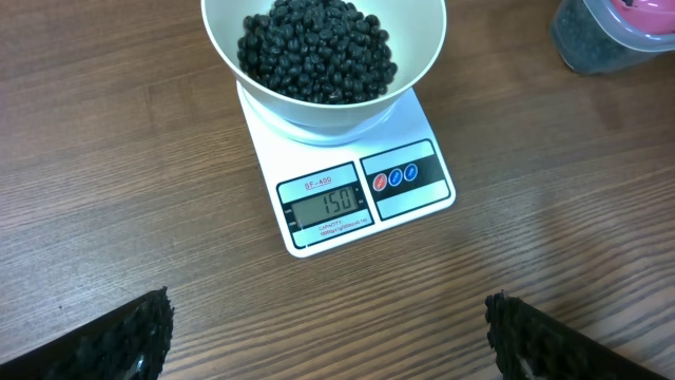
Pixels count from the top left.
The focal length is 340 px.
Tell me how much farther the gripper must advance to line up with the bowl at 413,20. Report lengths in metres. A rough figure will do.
0.24
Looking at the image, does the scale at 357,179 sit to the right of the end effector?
yes
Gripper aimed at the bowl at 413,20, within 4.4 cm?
no
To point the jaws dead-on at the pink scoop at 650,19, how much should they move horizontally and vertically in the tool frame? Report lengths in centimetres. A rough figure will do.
28 right and 8 up
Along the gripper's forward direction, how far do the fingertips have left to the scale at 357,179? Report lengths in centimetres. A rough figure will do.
19
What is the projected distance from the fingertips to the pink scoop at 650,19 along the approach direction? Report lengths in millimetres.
268
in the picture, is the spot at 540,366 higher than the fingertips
no
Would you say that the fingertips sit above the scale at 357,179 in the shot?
no
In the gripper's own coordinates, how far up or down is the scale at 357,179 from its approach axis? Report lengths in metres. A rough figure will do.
0.05 down
